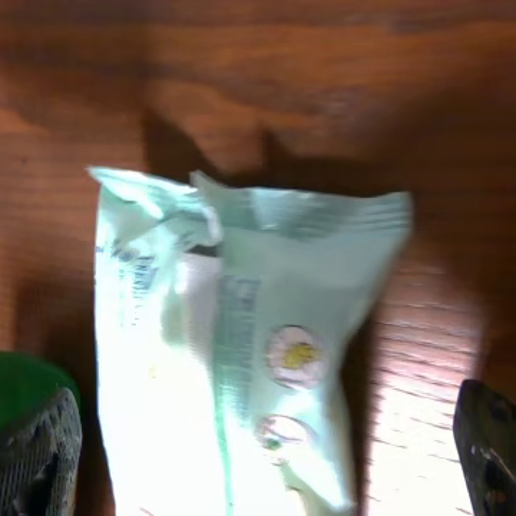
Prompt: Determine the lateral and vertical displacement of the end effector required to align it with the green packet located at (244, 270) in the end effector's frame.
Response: left: 3mm, then up: 28mm

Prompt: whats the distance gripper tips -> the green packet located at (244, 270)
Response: 32mm

